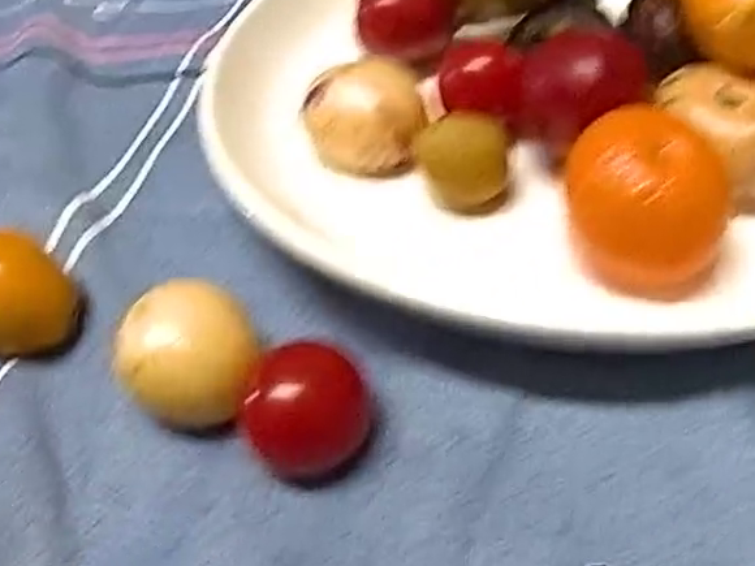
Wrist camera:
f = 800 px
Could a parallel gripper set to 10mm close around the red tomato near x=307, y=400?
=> no
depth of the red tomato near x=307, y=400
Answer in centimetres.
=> 18.0
